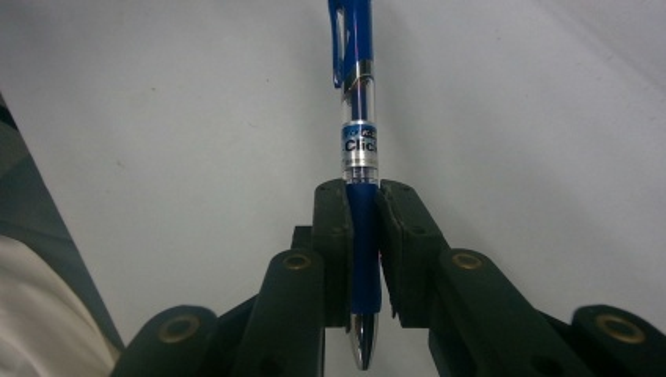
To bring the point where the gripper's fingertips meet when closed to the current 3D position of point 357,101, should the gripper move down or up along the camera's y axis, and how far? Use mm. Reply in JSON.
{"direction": "up", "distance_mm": 31}

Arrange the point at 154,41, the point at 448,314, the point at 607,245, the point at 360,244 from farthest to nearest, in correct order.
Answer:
the point at 154,41 → the point at 607,245 → the point at 360,244 → the point at 448,314

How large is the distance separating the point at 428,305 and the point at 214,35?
167 millimetres

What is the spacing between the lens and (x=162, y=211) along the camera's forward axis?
16.1 cm

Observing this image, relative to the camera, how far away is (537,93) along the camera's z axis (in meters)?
0.147

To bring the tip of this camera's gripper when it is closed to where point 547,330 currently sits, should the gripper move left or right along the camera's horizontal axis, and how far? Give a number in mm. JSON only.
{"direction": "right", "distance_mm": 24}

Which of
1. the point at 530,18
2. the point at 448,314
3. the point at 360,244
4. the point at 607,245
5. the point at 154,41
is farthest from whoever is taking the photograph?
the point at 154,41

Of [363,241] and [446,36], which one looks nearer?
[363,241]

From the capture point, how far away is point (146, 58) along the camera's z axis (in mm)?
179

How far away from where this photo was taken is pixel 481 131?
5.81 inches

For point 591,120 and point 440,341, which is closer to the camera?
point 440,341

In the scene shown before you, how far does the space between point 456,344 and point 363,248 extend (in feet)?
0.117

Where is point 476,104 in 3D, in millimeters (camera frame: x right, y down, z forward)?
(64, -37, 150)

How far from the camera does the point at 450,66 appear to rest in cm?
15.6

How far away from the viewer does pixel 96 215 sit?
0.542 feet

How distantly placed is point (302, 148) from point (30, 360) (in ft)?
0.516

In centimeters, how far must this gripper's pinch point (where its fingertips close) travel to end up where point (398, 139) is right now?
5.3

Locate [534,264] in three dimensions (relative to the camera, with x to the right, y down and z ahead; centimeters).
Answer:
(8.0, 3.0, 13.4)

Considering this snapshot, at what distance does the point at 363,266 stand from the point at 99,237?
0.139 metres

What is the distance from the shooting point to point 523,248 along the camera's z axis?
136mm

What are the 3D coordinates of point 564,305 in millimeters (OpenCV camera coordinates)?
(89, 45, 130)

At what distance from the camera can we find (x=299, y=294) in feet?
0.198

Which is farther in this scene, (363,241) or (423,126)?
(423,126)

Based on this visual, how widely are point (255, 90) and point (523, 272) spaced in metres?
0.143

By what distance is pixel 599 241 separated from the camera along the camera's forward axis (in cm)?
13.3

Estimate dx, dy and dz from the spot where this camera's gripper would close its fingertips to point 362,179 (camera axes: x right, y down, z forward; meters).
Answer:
(-0.001, -0.009, -0.019)

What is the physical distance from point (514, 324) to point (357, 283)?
0.045m
